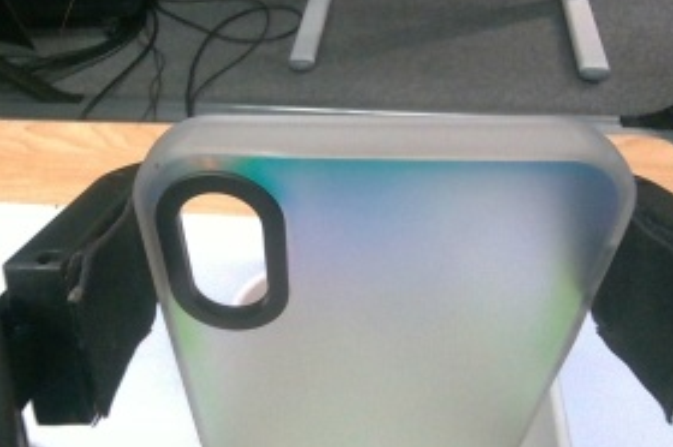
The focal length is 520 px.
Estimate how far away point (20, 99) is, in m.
1.462
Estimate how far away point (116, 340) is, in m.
0.076
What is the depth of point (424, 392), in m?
0.088
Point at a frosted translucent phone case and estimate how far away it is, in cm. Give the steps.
Location: (443, 219)
Edges: (157, 284), (597, 284)
Span in pixels = 597 - 157 = 440 px
True span: about 6.4 cm
Distance = focal length * true span / span in pixels = 520 * 6.4 / 440 = 7.6 cm
